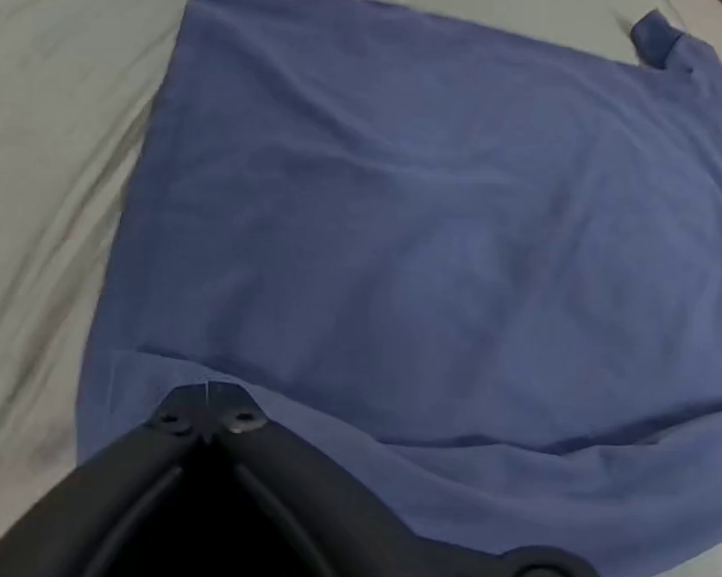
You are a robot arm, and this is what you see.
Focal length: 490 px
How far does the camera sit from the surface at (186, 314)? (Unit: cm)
Approximately 19.8cm
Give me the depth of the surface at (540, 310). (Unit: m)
Approximately 0.263m
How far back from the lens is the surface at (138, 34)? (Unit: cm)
Approximately 26.2cm
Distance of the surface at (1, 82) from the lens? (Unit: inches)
Approximately 8.5in
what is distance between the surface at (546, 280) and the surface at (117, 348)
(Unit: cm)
Approximately 22.4cm
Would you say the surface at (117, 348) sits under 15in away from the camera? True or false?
True
